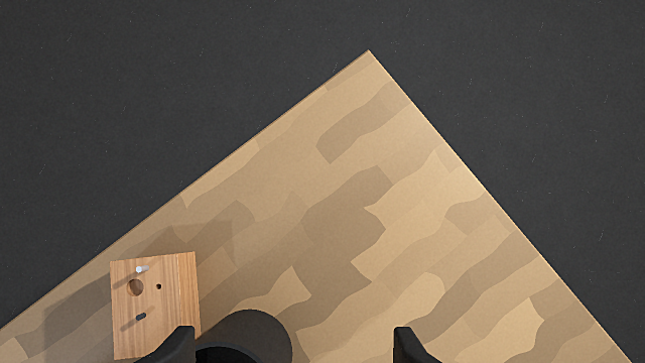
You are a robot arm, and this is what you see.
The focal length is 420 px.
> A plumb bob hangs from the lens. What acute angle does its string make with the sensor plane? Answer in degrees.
83°.
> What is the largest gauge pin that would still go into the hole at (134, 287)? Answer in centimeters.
1.4 cm.
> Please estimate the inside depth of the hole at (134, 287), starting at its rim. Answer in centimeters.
0.7 cm.
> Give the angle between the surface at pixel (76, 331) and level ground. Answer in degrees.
0°.
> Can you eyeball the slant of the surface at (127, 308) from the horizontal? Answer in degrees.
0°.
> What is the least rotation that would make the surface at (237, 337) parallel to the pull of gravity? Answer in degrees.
0°.
